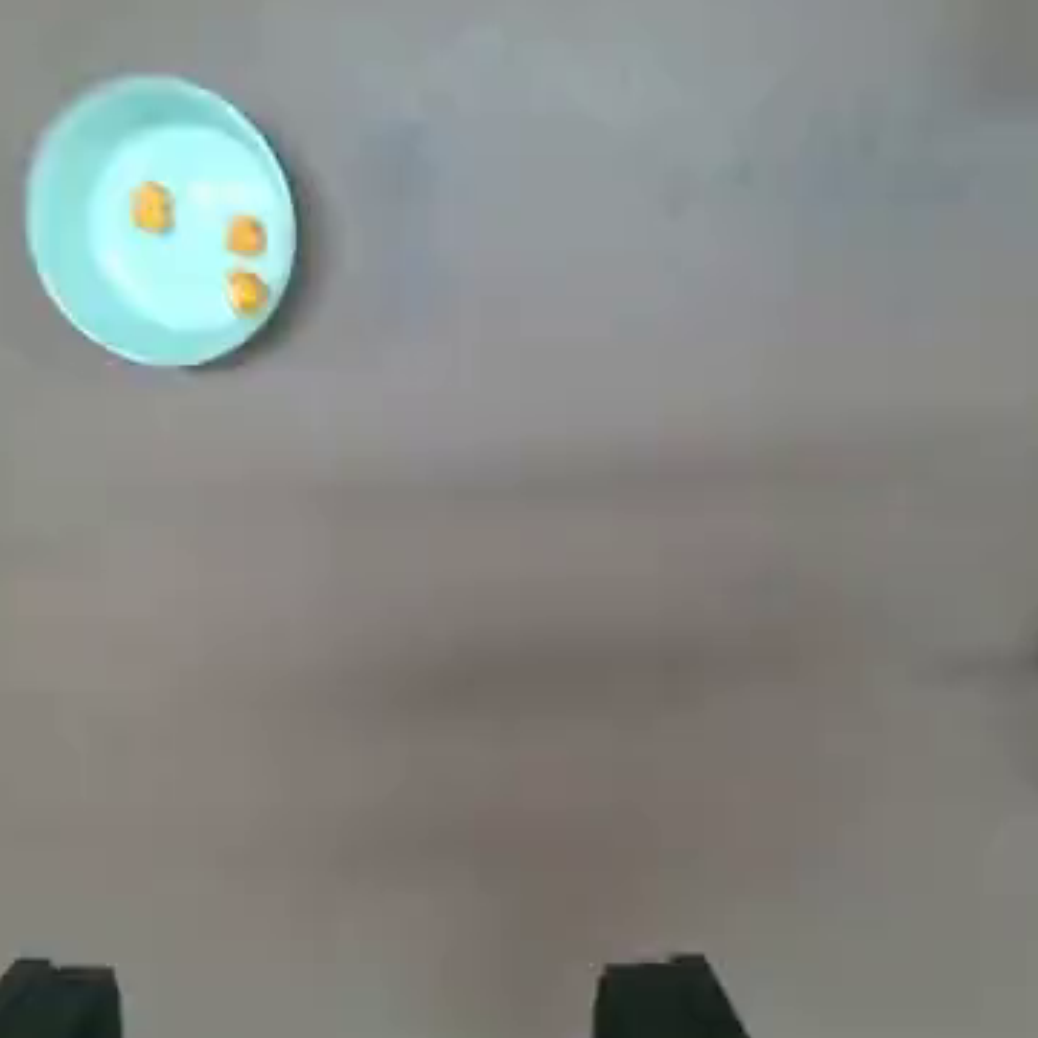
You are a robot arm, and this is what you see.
Query: In the real world, how wide is the green bowl in meters?
Result: approx. 0.119 meters
Query: Tell me how far into the scene the green bowl sits, measured from the camera. In meters, please.
Result: approx. 0.536 meters
